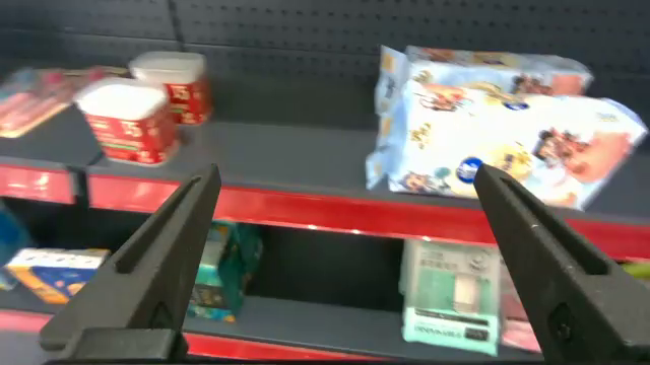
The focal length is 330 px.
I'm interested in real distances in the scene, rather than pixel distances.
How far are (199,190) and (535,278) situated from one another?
0.355ft

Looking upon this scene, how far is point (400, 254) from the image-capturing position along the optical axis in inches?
30.50

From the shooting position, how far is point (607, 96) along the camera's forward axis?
0.542m

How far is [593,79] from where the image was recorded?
531mm

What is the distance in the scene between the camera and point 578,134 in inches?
11.55

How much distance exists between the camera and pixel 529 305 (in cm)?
9.5

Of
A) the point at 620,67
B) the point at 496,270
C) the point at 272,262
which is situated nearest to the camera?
the point at 620,67

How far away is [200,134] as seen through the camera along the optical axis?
0.433 m

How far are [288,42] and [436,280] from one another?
500 mm

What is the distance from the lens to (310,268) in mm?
736

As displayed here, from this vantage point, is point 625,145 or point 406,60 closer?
point 625,145

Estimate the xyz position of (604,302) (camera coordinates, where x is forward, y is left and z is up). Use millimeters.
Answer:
(71, -59, -24)

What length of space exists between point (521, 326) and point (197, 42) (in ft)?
2.552

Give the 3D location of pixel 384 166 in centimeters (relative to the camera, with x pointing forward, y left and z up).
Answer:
(35.2, -6.1, 2.2)

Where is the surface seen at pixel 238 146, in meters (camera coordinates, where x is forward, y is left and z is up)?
(0.415, 0.109, 0.051)

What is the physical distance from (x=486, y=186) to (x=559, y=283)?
0.045 m

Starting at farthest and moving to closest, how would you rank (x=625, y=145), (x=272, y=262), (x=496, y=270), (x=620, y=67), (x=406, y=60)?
(x=272, y=262)
(x=496, y=270)
(x=620, y=67)
(x=406, y=60)
(x=625, y=145)

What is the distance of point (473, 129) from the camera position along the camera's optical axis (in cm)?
30.3

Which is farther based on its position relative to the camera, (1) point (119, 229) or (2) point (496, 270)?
(1) point (119, 229)

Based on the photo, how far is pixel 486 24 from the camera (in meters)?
0.510

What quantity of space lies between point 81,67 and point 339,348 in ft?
2.166

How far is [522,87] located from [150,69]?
1.458 feet

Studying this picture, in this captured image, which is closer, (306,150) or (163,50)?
(306,150)
